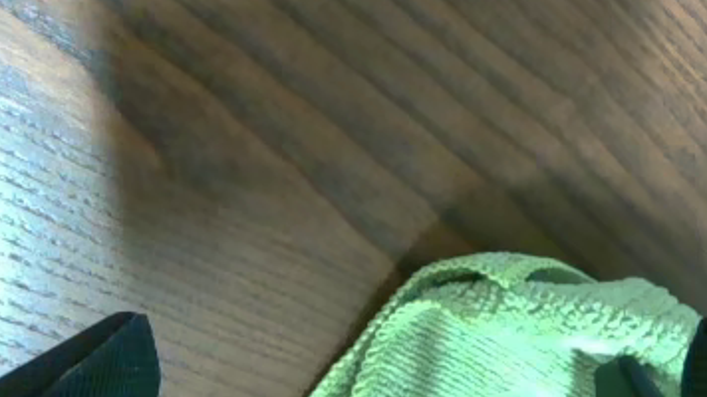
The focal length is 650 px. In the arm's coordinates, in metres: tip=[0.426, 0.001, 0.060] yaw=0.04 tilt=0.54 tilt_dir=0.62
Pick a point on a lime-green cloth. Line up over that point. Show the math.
Lime-green cloth: at (455, 396)
Spot straight below the gripper: (280, 215)
Offset right in the image ≈ 0.044 m
Offset up in the image ≈ -0.055 m
Image right, in the arm's axes = (cos(yaw), sin(yaw)) = (cos(0.04), sin(0.04)) = (0.999, 0.040)
Image up, in the arm's axes = (-sin(yaw), cos(yaw)) = (-0.040, 0.999)
Move = offset right × image right + offset up × image up = 0.044 × (0.999, 0.040) + (-0.055) × (-0.040, 0.999) = (0.046, -0.053) m
Target = tip + move = (0.426, 0.001) + (0.046, -0.053) = (0.472, -0.052) m
Distance to move = √(0.046² + (-0.053)²) = 0.070 m
Already lined up (within 0.02 m)? 0.070 ≥ 0.02, so no
